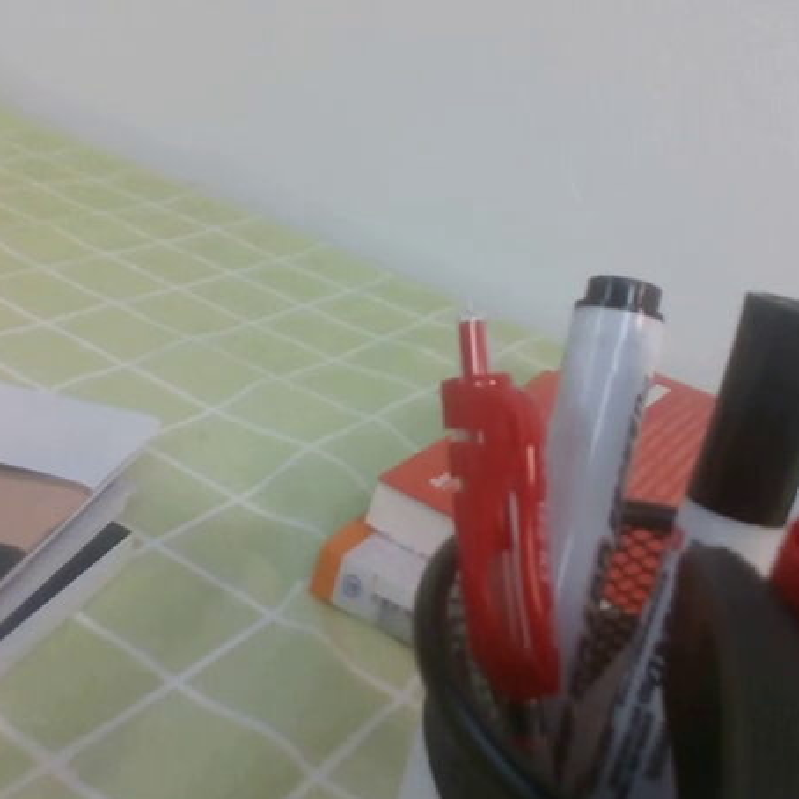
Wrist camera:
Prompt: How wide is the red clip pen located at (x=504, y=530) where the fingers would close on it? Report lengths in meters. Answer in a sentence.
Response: Measured across, the red clip pen located at (x=504, y=530) comes to 0.014m.

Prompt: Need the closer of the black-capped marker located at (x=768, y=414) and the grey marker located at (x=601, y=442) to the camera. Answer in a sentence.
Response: Of the black-capped marker located at (x=768, y=414) and the grey marker located at (x=601, y=442), the lower depth value goes to the black-capped marker.

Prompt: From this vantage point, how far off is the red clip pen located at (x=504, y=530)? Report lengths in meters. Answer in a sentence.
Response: Relative to the camera, the red clip pen located at (x=504, y=530) sits at a depth of 0.159m.

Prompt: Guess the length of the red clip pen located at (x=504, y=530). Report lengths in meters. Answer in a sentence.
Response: The estimate for the length of the red clip pen located at (x=504, y=530) is 0.051m.

